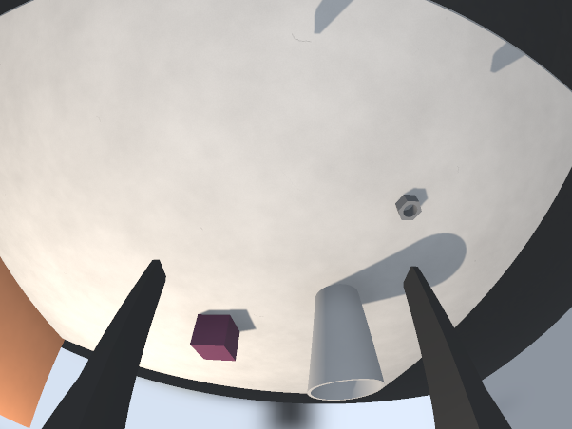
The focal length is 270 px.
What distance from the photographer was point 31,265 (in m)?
0.306

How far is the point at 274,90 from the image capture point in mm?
167

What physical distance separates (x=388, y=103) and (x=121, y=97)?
0.645ft

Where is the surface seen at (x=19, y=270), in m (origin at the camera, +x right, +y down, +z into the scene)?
(-0.500, 0.105, 0.324)

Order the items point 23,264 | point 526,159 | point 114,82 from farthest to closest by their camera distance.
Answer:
1. point 23,264
2. point 526,159
3. point 114,82

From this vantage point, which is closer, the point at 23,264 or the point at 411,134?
the point at 411,134

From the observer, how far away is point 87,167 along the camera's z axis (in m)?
0.202

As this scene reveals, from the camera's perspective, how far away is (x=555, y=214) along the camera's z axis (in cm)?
132.6

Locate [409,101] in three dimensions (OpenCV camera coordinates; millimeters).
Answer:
(86, -80, 166)

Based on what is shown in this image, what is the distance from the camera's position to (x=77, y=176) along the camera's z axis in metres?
0.208

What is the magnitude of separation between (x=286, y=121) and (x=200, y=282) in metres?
0.202

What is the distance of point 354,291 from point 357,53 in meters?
0.229

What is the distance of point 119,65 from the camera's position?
0.497 ft

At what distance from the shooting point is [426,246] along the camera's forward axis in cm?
24.6

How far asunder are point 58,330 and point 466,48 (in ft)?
2.857

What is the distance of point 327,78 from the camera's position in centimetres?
16.1

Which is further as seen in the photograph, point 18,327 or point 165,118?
point 18,327
